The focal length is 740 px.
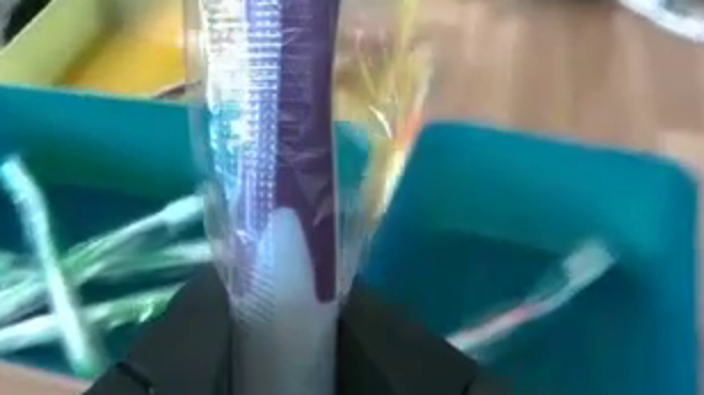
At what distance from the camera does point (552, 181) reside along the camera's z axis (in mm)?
397

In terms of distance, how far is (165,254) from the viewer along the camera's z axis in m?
0.39

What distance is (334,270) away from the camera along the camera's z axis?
0.09 m

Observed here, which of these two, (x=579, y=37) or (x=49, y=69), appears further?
(x=579, y=37)

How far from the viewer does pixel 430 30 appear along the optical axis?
1.986ft

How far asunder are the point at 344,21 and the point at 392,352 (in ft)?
0.13

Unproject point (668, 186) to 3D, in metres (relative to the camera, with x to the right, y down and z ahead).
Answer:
(0.143, -0.005, 0.376)

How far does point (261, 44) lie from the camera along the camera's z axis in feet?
0.28

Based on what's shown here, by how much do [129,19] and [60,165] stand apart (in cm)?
19.6

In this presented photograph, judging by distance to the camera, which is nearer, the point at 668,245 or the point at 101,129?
the point at 668,245

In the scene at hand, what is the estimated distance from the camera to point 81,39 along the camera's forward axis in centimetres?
54.8

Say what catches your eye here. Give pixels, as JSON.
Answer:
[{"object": "crinkly clear-wrapped toothbrush", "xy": [270, 46]}]

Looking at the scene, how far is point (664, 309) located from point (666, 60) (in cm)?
25.5

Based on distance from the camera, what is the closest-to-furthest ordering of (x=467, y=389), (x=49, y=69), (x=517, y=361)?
(x=467, y=389) → (x=517, y=361) → (x=49, y=69)

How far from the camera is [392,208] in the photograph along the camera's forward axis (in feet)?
1.19

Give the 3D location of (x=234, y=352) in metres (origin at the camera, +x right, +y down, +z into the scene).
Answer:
(-0.014, 0.019, 0.088)

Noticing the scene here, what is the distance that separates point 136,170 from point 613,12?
0.40 meters

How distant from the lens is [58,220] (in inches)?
16.74
